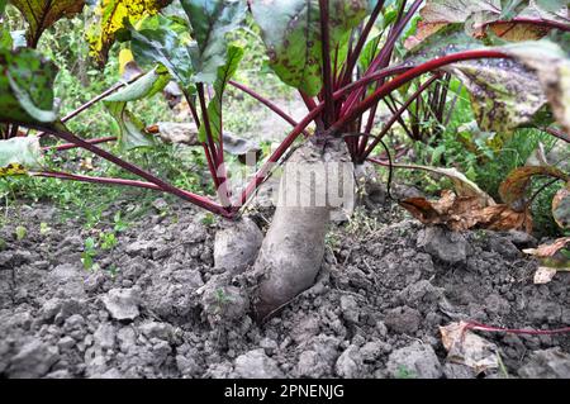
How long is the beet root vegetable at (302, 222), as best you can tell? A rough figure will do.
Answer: 0.19 meters
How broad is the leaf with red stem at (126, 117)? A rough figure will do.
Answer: 0.07 meters
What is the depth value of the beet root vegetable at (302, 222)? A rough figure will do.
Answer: 0.81 meters
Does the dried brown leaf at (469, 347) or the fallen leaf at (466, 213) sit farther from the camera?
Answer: The fallen leaf
